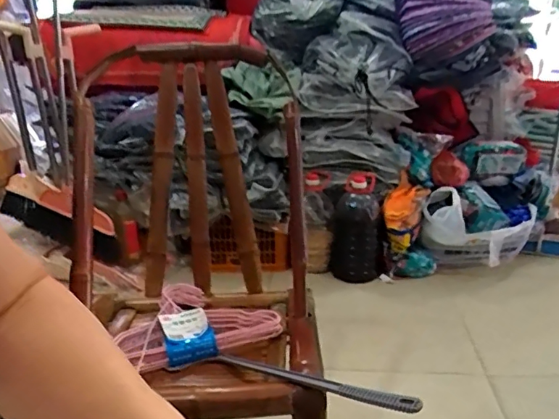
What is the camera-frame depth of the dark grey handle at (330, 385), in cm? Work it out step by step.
Edges: (214, 360), (422, 408)
Real span parallel to the image plane ≈ 27.6 cm
Span in pixels = √((422 − 214)² + (408 − 360)²) = 213 px
Focal length ≈ 490 px
Distance = focal length × real span ÷ span in pixels = 490 × 27.6 ÷ 213 = 63.5 cm
